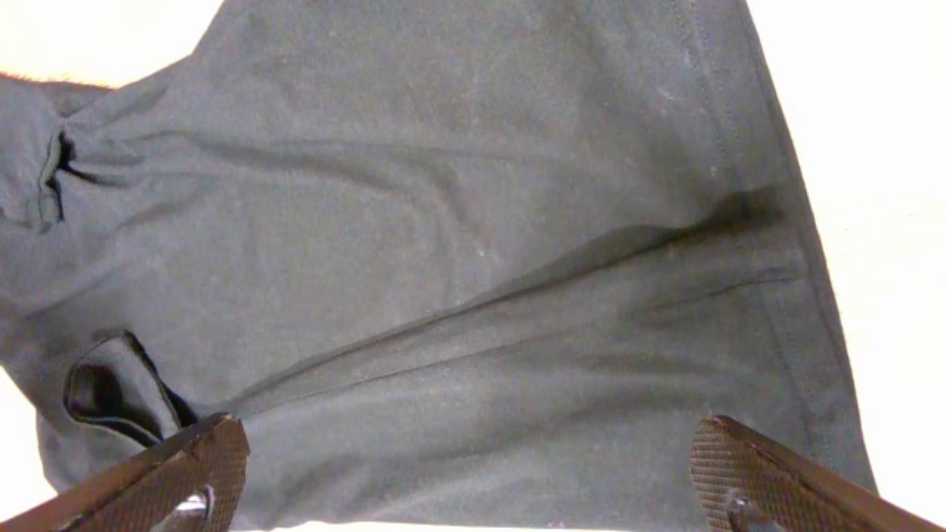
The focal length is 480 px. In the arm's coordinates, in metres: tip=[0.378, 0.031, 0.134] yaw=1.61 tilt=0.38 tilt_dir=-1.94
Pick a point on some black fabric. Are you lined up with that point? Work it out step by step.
Black fabric: pixel (432, 223)
Where the gripper would land: (576, 261)
Error right in the picture: about -0.075 m
Error up in the picture: about 0.011 m
Picture right, in the arm's axes = (cos(yaw), sin(yaw)) = (cos(1.61), sin(1.61)) = (-0.039, 0.999)
Picture up, in the arm's axes = (-sin(yaw), cos(yaw)) = (-0.999, -0.039)
Move = error right * picture right + error up * picture up = -0.075 * (-0.039, 0.999) + 0.011 * (-0.999, -0.039) = (-0.008, -0.075) m
Target = tip + move = (0.378, 0.031) + (-0.008, -0.075) = (0.370, -0.044) m
Distance to move = sqrt((-0.008)^2 + (-0.075)^2) = 0.075 m
Lined up (within 0.02 m)? 0.075 >= 0.02, so no
